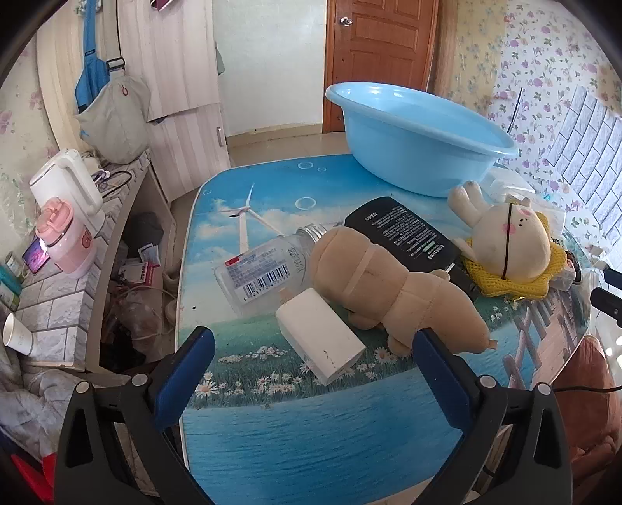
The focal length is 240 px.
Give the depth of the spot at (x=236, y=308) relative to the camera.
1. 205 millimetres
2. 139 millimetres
2

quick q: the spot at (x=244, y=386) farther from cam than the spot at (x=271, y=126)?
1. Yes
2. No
2

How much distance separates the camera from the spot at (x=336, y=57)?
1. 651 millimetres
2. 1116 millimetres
2

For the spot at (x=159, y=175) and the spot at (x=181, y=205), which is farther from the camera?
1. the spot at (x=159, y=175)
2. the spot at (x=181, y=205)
2

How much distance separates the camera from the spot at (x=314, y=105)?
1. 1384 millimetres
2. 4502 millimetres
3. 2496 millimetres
1

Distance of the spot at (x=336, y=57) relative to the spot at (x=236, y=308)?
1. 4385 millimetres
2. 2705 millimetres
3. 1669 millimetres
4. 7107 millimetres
3

